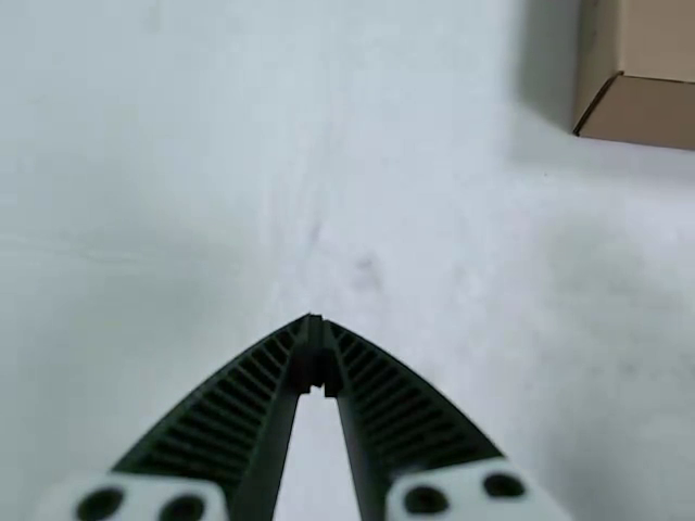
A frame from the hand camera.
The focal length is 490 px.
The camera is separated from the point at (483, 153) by 25 centimeters.
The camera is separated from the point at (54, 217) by 26 centimeters.
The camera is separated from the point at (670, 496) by 20 centimeters.
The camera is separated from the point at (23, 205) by 27 centimeters.
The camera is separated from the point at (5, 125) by 29 centimeters.
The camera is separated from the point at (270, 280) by 24 centimeters.
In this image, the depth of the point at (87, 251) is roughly 26 centimeters.
